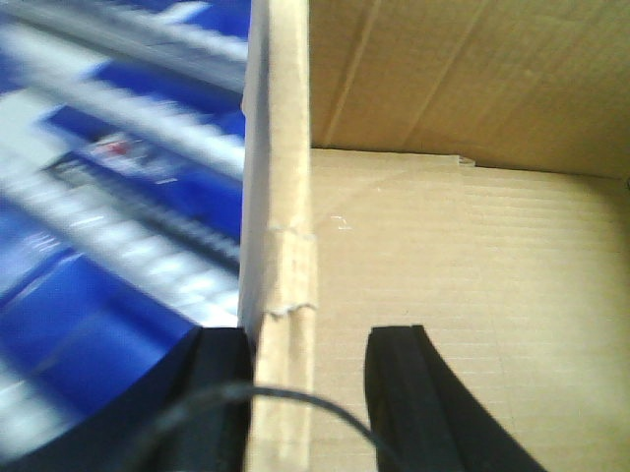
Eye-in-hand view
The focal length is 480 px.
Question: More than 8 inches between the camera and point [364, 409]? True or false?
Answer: True.

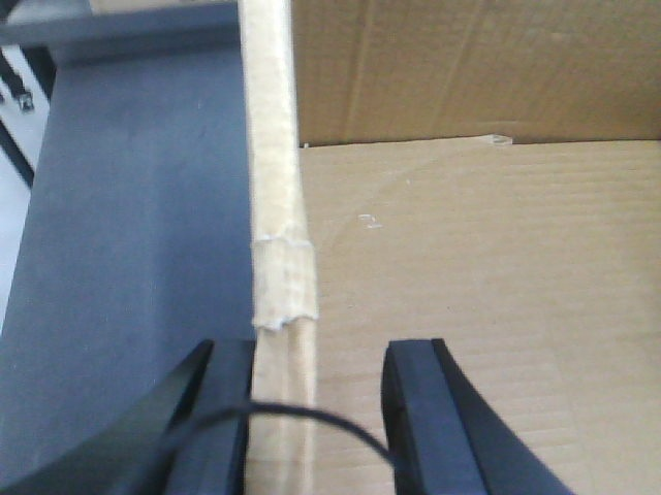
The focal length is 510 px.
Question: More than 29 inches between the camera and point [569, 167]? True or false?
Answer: False.

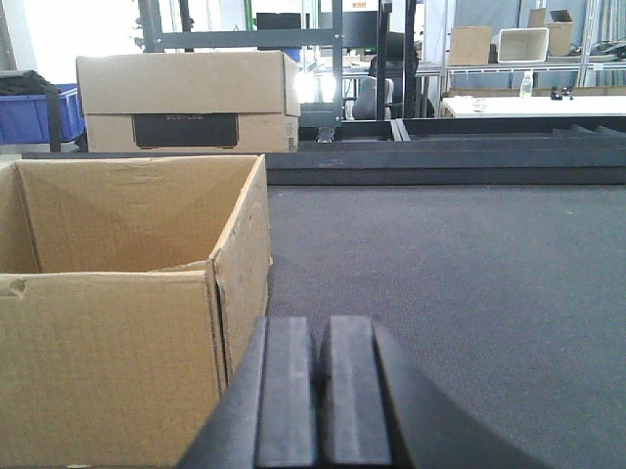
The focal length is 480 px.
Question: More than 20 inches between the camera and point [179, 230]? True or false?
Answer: True.

